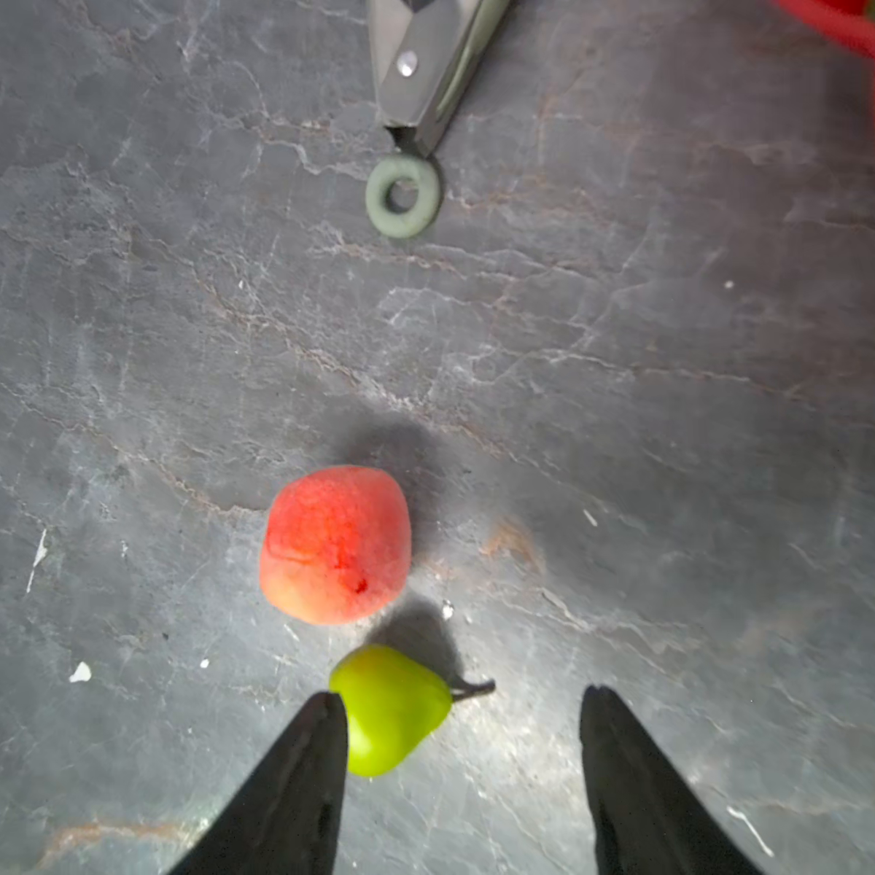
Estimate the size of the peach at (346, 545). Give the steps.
Actual span ~ 3.9 cm
Edge pixels: (262, 545), (410, 545)
Apparent span = 410 - 262 = 148 px
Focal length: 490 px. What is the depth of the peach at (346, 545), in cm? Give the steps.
Depth = focal length * actual span / apparent span = 490 * 3.9 / 148 = 12.9 cm
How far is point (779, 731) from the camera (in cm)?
13.6
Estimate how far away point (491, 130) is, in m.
0.149
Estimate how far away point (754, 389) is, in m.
0.135
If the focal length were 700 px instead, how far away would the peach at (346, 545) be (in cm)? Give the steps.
Depth = focal length * actual span / apparent span = 700 * 3.9 / 148 = 18.4 cm
